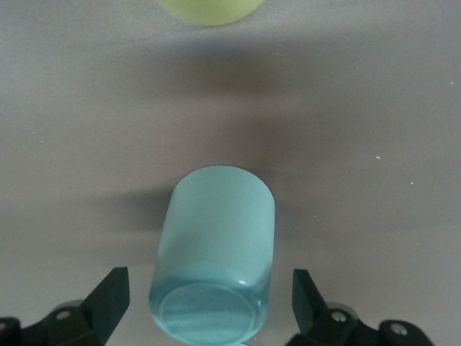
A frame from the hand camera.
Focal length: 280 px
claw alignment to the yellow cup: 0.4 cm left, then 14.1 cm up
